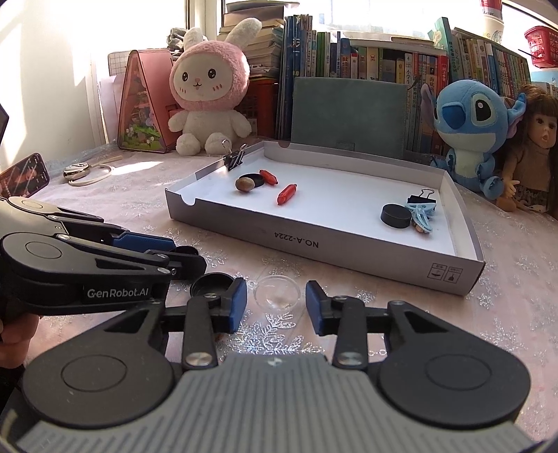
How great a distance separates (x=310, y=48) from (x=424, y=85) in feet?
0.80

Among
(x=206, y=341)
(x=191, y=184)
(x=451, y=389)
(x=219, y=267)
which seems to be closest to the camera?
(x=451, y=389)

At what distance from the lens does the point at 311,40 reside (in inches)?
17.41

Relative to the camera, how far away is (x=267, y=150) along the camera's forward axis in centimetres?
43.1

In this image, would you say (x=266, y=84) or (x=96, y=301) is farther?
(x=266, y=84)

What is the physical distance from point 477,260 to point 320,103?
0.39 meters

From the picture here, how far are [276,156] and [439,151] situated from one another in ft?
1.08

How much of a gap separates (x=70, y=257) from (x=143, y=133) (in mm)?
543

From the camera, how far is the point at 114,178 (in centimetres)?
39.2

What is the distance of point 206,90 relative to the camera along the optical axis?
1.403 feet

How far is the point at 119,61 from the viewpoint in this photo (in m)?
0.52

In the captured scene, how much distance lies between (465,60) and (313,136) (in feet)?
1.30

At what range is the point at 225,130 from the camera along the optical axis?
1.588 feet

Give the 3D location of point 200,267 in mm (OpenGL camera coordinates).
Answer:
(-49, -30, -164)

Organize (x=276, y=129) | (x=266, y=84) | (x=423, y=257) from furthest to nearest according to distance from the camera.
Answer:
(x=276, y=129), (x=266, y=84), (x=423, y=257)

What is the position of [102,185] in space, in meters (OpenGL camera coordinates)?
(-0.295, 0.062, -0.370)

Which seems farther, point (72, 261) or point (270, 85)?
point (270, 85)

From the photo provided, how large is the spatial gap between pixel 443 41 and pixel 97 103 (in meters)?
0.82

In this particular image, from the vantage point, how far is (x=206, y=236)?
243mm

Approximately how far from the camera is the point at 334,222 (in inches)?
10.25

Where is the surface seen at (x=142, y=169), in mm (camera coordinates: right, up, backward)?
(-237, 93, -417)

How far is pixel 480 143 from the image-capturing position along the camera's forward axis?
295 millimetres

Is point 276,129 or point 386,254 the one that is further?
point 276,129
